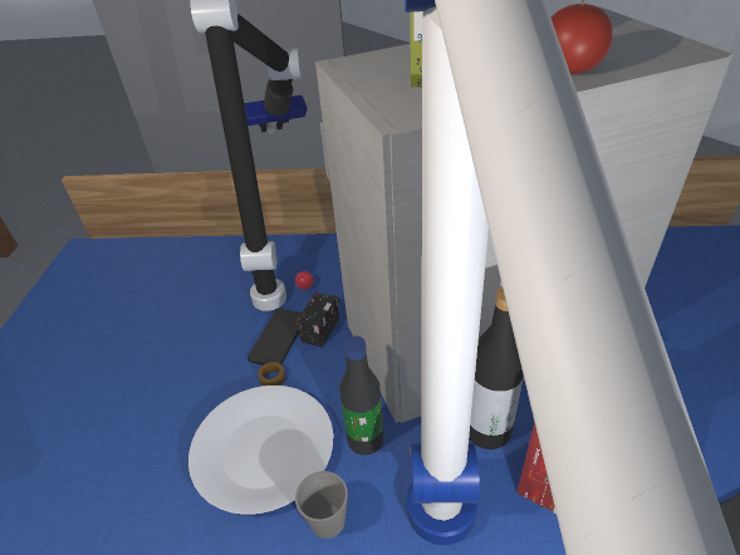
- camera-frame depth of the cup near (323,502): 78 centimetres
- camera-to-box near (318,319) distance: 100 centimetres
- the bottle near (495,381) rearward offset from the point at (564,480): 53 centimetres
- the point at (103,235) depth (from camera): 146 centimetres
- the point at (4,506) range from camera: 82 centimetres
